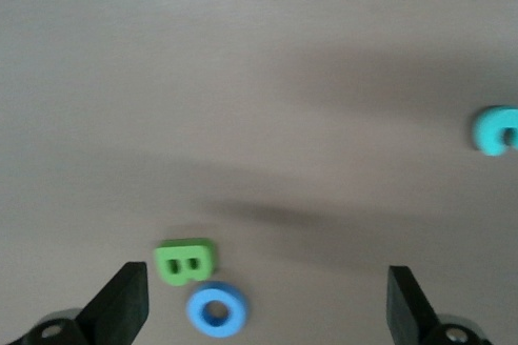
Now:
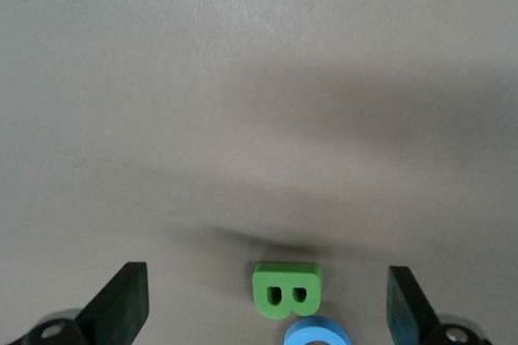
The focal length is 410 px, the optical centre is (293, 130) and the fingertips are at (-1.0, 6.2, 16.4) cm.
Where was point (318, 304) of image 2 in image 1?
[209, 270]
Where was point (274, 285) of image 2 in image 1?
[172, 258]
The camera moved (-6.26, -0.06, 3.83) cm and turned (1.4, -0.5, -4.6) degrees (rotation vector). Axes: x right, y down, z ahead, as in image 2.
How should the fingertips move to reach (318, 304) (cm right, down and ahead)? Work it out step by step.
Same point in image 1: (209, 270)
Lens distortion: small
With the camera's turn undone = (209, 270) rotated by (-1.4, 0.5, 4.6) degrees = (201, 274)
Parallax in x = 201 - 318 = -117 px
Pixels from centre = 201 - 293 = -92 px
Depth = (focal length * move right - pixels from centre * move ahead) / parallax = (410 * (-6.26) - (-92) * 3.83) / (-117) = (-2566.6 - (-352.36)) / (-117) = -2214.24 / (-117) = 18.9 cm
Right of the camera = (x - centre x) * depth / focal length = (318 - 293) * 18.9 / 410 = 1.2 cm
Down from the camera = (y - centre y) * depth / focal length = (304 - 130) * 18.9 / 410 = 8.0 cm
Offset = (right, down, depth) - fingertips = (1.2, 8.0, 18.9) - (-1.0, 6.2, 16.4) = (2.2, 1.8, 2.5) cm
Between the fingers? no
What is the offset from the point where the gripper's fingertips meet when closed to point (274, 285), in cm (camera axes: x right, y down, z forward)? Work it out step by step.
Same point in image 1: (172, 258)
Lens distortion: small
With the camera's turn undone = (172, 258) rotated by (-1.4, 0.5, 4.6) degrees = (165, 259)
Parallax in x = 165 - 274 = -109 px
Pixels from centre = 165 - 293 = -128 px
Depth = (focal length * move right - pixels from centre * move ahead) / parallax = (410 * (-6.26) - (-128) * 3.83) / (-109) = (-2566.6 - (-490.24)) / (-109) = -2076.36 / (-109) = 19.0 cm
Right of the camera = (x - centre x) * depth / focal length = (274 - 293) * 19.0 / 410 = -0.9 cm
Down from the camera = (y - centre y) * depth / focal length = (285 - 130) * 19.0 / 410 = 7.2 cm
Offset = (right, down, depth) - fingertips = (-0.9, 7.2, 19.0) - (-1.0, 6.2, 16.4) = (0.1, 1.0, 2.6) cm
Between the fingers? no
